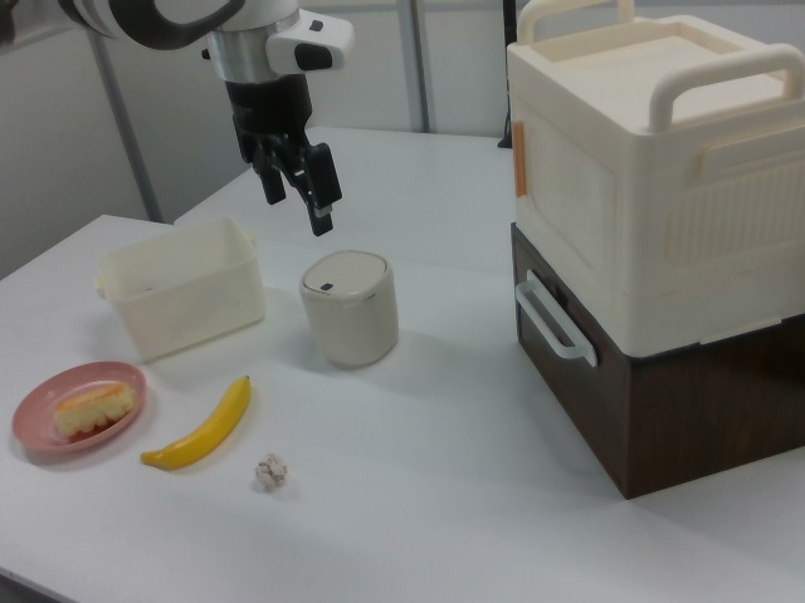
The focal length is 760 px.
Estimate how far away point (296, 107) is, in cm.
71.5
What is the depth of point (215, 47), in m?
0.670
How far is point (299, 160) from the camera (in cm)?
75.3
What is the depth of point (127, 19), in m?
0.570
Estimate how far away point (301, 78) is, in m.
0.710
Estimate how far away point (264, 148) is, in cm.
76.5
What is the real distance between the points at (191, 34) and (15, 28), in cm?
14.7
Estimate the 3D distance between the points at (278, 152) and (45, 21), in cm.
22.5
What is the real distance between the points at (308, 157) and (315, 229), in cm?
9.1
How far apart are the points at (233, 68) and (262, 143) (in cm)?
10.0
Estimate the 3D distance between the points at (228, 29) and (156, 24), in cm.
9.0
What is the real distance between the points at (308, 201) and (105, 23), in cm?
24.2
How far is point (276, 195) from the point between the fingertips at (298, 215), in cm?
4.4
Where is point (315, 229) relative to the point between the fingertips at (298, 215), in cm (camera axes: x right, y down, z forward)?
2.2, 1.9, -4.2
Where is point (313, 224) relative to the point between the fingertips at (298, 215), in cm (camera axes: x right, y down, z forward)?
2.2, 1.4, -4.6
